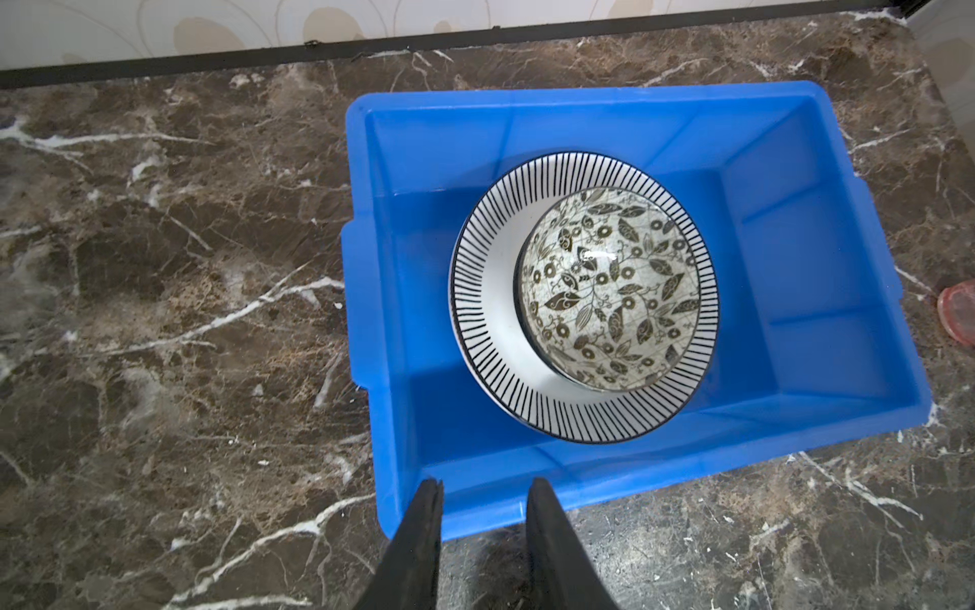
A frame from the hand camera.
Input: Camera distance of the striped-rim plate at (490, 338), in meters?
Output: 0.25 meters
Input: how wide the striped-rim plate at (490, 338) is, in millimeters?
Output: 201 millimeters
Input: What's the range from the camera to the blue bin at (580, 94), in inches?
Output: 9 inches
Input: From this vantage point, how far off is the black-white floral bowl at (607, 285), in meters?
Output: 0.25 meters
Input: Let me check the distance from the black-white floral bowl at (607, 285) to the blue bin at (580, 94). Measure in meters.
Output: 0.12 meters
